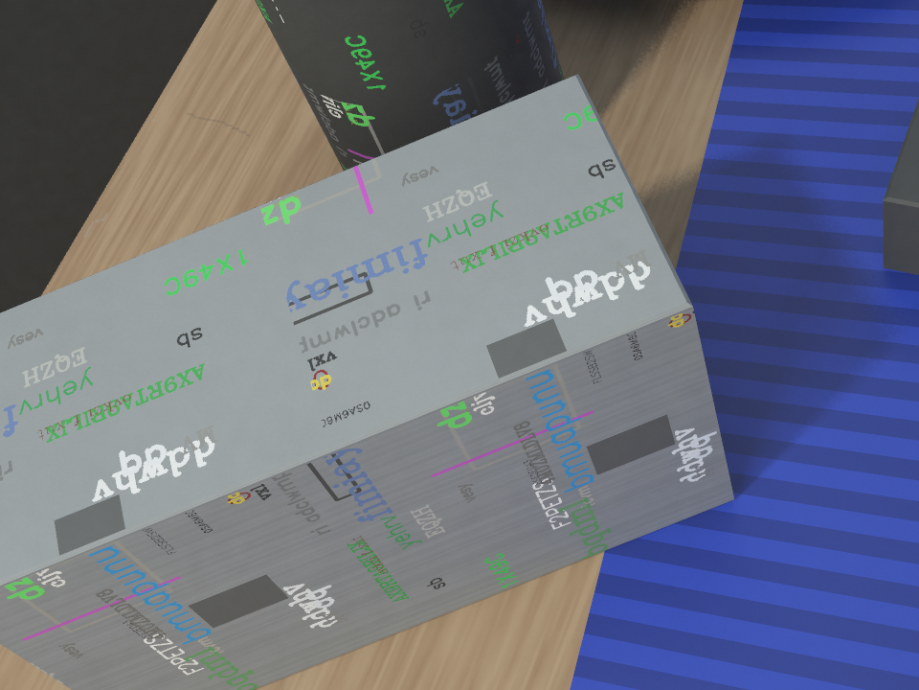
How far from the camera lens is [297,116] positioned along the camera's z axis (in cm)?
44.8

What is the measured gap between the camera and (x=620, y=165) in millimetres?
292

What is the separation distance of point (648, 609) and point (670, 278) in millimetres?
98

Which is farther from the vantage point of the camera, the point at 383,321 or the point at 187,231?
the point at 187,231

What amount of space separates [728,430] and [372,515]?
10.3cm

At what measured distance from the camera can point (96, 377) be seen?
298mm

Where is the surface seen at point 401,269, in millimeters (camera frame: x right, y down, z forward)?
(-12, -15, 293)

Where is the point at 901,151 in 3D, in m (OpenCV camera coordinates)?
(0.108, -0.047, 0.348)

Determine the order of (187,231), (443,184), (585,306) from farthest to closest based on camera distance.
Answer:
(187,231) → (443,184) → (585,306)

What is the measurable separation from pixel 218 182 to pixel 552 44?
0.115 meters

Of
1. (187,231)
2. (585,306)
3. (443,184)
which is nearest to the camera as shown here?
(585,306)

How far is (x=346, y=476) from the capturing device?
0.933 ft

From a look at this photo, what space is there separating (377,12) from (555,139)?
63mm

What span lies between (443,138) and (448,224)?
0.076 feet

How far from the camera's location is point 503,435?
0.289 m

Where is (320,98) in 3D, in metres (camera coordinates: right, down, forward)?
(-0.036, -0.064, 0.373)

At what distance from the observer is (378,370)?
0.923 feet

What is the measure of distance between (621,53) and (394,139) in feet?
0.297

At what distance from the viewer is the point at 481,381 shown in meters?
0.274

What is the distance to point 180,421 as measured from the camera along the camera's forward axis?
0.942 ft

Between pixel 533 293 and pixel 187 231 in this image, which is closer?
pixel 533 293

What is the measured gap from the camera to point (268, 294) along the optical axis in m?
0.298
